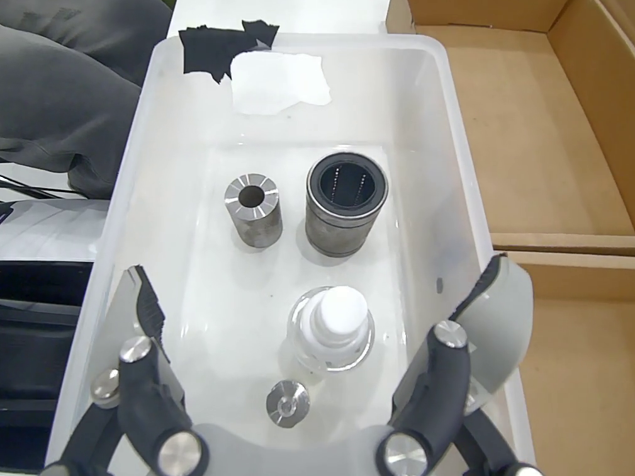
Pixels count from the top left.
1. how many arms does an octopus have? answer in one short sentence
an octopus has eight arms.
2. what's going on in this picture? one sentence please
a two-fingered gripper is held over a white plastic bin holding a few metal cylindrical parts and a small bottle with a white cap, with cardboard boxes off to the right.
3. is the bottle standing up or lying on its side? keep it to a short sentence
the bottle is standing upright.
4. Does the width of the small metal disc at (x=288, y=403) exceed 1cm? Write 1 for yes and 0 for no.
1
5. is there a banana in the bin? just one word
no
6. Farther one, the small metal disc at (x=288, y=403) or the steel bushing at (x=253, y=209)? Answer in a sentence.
Between the small metal disc at (x=288, y=403) and the steel bushing at (x=253, y=209), the more distant from the lens is the steel bushing.
